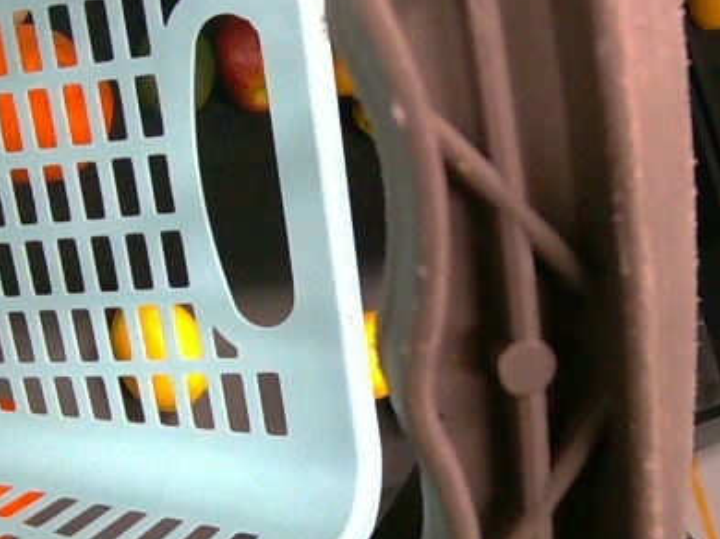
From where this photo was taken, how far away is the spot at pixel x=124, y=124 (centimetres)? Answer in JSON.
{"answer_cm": 27.8}
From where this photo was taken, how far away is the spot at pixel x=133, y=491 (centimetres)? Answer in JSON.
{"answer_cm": 28.3}
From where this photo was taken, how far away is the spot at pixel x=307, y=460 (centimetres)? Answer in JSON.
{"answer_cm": 25.8}
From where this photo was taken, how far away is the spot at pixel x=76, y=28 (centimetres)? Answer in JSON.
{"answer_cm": 26.3}
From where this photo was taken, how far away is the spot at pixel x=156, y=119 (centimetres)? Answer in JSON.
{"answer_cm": 27.2}
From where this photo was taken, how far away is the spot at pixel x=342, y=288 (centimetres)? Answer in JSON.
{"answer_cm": 23.6}
